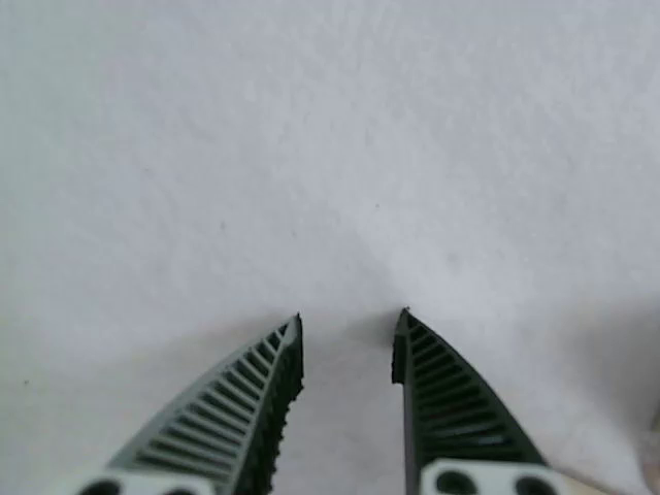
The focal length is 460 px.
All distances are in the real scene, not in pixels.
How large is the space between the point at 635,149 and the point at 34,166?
0.503ft

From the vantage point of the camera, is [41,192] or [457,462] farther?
[41,192]

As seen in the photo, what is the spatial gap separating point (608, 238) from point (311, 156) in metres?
0.079

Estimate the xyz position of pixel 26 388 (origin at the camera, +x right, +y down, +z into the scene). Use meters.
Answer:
(-0.087, 0.040, 0.134)

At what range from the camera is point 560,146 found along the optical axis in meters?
0.116

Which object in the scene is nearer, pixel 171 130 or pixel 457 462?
pixel 457 462

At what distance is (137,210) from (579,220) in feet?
0.375

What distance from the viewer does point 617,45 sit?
112mm

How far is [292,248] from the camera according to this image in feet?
0.403

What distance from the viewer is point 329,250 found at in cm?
12.3

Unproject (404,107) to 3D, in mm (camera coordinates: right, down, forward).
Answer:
(19, -35, 116)

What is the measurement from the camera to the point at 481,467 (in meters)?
0.067

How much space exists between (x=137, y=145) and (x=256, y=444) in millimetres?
80

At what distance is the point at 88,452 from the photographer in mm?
136

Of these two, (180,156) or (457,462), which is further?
(180,156)

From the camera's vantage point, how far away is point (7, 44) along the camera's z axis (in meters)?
0.117

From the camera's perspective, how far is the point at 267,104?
0.117 metres

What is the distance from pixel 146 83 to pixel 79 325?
0.068 meters

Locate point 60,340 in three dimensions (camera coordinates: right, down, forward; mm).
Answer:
(-75, 26, 130)

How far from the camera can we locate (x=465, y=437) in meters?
0.075

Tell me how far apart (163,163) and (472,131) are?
0.259 feet
